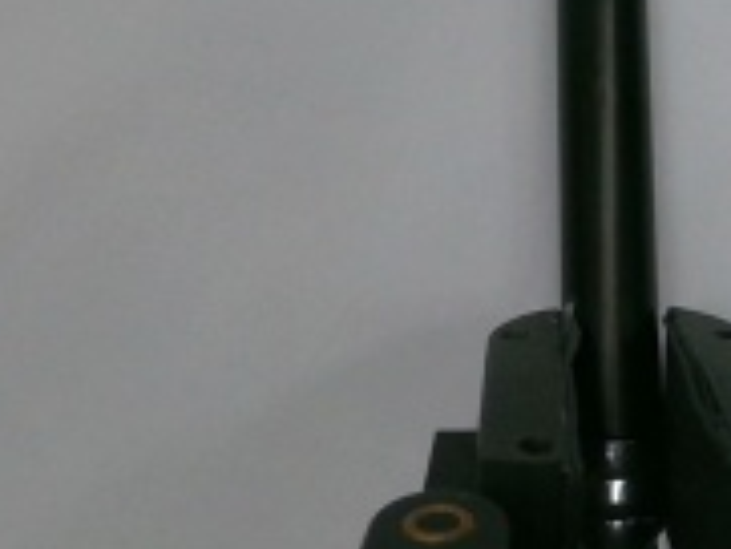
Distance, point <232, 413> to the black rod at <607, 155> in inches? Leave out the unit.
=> 2.3
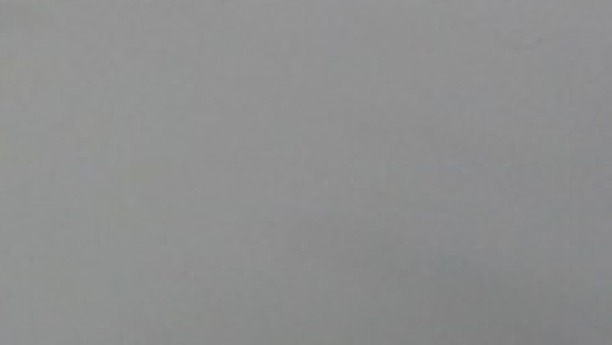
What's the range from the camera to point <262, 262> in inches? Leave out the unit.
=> 9.3
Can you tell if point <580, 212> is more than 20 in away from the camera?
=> No
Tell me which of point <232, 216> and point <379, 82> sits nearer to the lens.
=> point <232, 216>
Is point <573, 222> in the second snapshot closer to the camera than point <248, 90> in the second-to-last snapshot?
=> No
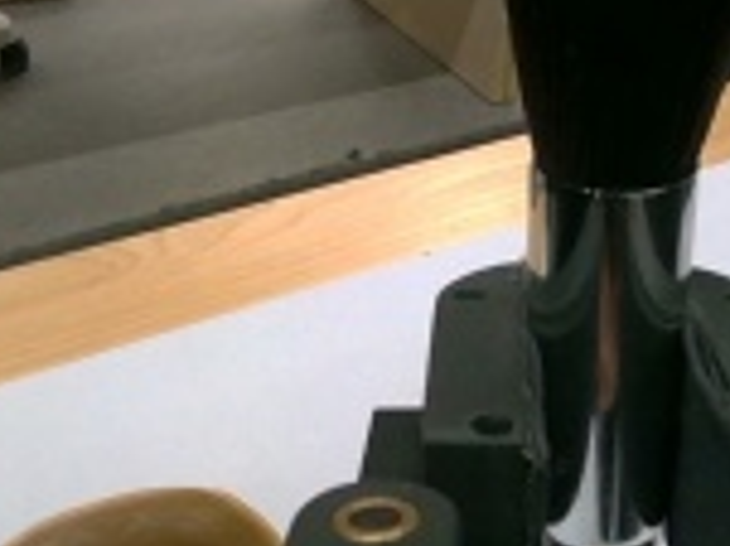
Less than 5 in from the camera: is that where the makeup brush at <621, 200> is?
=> Yes
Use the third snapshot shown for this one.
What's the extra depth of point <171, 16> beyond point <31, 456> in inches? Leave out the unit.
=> 68.2
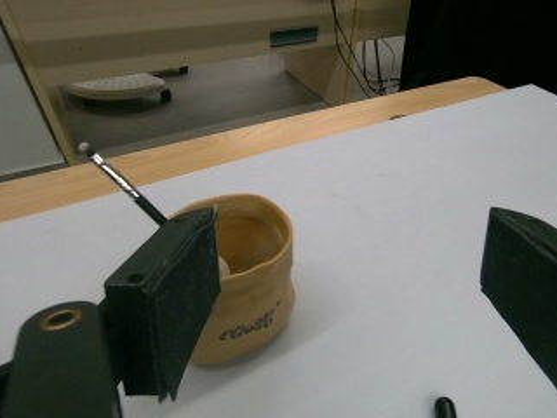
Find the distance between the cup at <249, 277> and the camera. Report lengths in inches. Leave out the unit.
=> 7.8
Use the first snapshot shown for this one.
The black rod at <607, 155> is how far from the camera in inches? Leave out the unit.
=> 3.8
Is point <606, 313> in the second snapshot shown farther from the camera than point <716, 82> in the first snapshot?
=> Yes
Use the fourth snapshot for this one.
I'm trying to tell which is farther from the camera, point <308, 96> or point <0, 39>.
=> point <308, 96>
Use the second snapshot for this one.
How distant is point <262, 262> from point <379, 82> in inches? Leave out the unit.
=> 4.2
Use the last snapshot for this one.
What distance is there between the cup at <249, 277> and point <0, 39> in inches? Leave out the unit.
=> 49.7
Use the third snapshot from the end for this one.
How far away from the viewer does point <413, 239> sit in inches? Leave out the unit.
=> 9.6
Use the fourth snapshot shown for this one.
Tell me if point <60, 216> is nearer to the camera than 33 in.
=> Yes
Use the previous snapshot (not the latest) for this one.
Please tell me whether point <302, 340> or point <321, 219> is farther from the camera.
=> point <321, 219>
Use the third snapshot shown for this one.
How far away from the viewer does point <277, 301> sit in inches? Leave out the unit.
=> 17.4
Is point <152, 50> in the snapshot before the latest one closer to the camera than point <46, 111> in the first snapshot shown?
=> No
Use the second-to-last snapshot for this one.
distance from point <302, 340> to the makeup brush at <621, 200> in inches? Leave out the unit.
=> 13.7
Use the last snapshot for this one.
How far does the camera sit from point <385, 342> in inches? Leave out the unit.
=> 9.7
